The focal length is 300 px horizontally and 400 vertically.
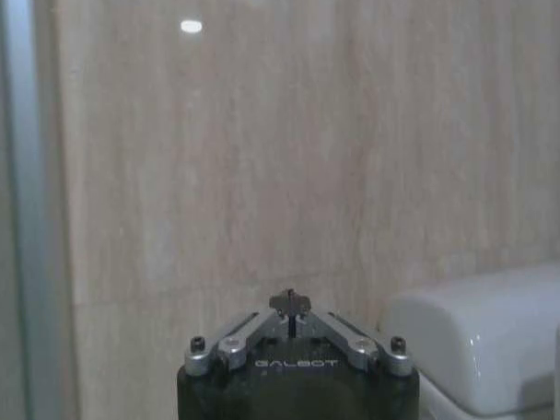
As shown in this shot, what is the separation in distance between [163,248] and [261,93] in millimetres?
185

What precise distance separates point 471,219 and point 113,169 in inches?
19.72

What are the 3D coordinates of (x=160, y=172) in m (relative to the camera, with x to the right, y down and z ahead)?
(-0.140, -0.032, 0.348)

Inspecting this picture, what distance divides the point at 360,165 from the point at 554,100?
37.9cm

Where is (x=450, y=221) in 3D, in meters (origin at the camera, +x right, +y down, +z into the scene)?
(0.257, 0.013, 0.454)

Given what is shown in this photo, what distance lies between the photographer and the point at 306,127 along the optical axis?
0.40m

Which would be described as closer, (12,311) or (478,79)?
(12,311)

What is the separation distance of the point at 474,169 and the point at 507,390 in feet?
0.91

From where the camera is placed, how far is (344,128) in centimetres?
41.0

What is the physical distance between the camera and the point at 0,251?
27.9 cm

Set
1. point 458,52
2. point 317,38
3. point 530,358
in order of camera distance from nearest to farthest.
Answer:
point 530,358, point 317,38, point 458,52

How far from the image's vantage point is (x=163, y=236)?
0.35 meters

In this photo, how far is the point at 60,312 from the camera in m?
0.32

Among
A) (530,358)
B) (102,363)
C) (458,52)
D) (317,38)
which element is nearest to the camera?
(530,358)

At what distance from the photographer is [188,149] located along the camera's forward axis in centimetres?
35.6

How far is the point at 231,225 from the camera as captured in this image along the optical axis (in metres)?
0.37

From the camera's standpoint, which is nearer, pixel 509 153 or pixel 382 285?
pixel 382 285

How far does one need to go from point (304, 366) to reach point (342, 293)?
0.28 meters

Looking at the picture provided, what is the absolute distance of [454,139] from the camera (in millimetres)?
458

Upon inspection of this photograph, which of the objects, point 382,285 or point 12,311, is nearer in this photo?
point 12,311

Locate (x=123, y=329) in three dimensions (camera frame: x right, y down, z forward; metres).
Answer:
(-0.177, 0.101, 0.334)

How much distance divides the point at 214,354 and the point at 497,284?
0.37m

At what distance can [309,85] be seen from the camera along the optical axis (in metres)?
0.40
